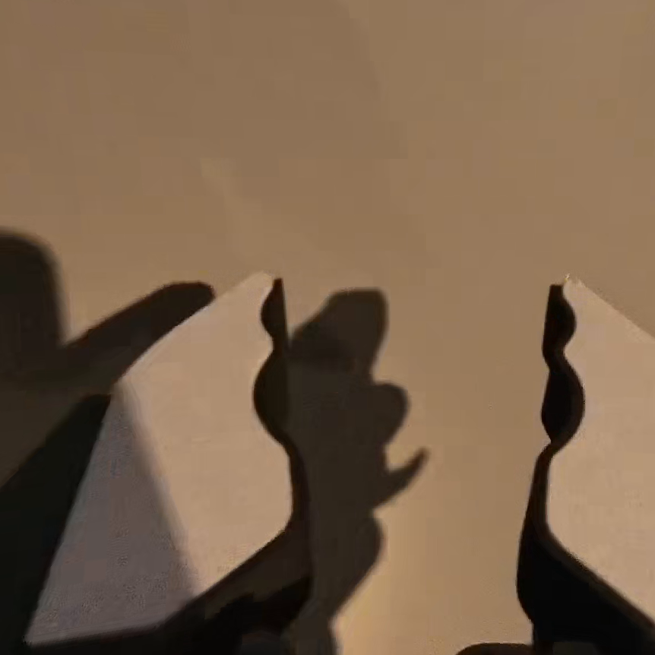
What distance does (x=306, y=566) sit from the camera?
0.08m

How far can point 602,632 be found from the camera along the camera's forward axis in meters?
0.06

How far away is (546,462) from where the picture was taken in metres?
0.08

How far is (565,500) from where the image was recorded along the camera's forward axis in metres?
0.07

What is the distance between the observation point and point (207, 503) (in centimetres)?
7.8

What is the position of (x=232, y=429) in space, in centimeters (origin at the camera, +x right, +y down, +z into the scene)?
(-1.2, 1.5, 8.9)

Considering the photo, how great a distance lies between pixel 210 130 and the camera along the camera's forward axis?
0.21 metres

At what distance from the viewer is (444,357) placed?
8.79 inches

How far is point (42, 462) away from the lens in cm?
8.6

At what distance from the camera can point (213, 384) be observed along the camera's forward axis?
98 millimetres
